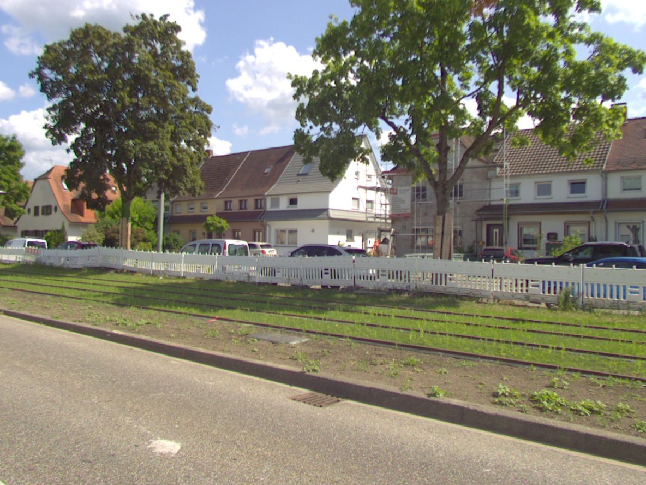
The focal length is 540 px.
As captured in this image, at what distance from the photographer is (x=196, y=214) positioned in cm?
5027

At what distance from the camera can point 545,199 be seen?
1248 inches

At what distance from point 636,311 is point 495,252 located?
603 inches

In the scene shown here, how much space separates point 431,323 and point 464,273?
186 inches

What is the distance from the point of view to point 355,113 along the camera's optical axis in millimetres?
17818

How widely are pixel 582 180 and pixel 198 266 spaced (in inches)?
847

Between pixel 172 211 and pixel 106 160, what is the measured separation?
2365cm

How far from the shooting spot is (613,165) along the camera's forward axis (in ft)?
97.9

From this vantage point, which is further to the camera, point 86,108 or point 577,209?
point 577,209

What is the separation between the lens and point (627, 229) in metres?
29.6

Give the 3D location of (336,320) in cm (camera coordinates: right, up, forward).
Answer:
(27, -155, 1125)

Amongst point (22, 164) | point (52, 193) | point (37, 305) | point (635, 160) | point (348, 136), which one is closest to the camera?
point (37, 305)

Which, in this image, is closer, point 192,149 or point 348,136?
point 348,136

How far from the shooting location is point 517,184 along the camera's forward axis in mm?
32666

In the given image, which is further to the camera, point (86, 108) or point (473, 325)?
point (86, 108)

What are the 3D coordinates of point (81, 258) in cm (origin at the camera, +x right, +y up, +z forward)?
(-1250, -80, 2752)

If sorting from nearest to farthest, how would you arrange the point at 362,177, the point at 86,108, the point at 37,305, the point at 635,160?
1. the point at 37,305
2. the point at 86,108
3. the point at 635,160
4. the point at 362,177

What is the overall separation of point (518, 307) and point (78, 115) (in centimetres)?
2124

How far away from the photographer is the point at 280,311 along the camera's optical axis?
12504mm

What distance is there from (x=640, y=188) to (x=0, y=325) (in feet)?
98.1

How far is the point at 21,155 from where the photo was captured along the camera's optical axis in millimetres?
37746

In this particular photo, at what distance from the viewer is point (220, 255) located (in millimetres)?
20908

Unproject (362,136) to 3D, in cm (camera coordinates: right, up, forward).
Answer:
(145, 389, 2052)
